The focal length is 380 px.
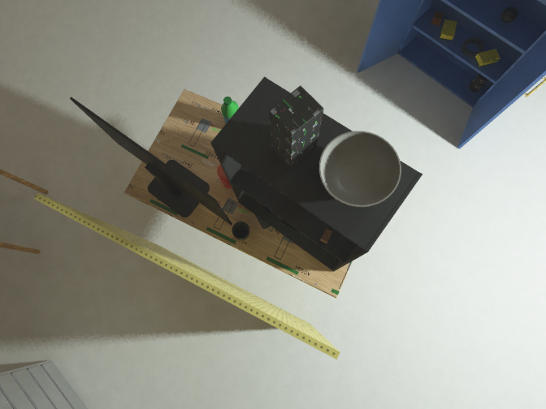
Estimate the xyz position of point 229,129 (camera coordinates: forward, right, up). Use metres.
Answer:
(0.921, -0.107, 0.184)

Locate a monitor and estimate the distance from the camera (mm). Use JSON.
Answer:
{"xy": [154, 187], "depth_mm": 1515}

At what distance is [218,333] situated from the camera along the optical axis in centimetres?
207.4

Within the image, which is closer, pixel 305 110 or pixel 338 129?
pixel 305 110

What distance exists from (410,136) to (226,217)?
1.507m

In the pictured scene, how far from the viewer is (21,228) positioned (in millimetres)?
2253

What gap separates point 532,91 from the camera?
66.75 inches

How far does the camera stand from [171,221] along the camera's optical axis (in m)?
2.237

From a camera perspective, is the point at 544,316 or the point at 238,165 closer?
the point at 238,165

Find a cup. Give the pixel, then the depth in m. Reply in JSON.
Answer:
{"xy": [240, 230], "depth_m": 1.467}

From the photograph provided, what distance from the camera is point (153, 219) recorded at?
2242 mm

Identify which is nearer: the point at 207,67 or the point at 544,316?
the point at 544,316

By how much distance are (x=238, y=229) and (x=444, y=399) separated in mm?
1432

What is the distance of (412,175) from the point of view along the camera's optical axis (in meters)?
0.879

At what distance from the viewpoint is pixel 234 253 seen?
2.179 m

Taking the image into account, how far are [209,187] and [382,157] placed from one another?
82.1 cm

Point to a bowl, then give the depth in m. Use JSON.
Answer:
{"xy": [360, 169], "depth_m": 0.882}

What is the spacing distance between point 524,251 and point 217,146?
1.966m

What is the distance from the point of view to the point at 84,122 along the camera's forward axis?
241.8cm

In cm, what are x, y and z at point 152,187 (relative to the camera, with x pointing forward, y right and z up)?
(151.5, -49.4, 6.8)
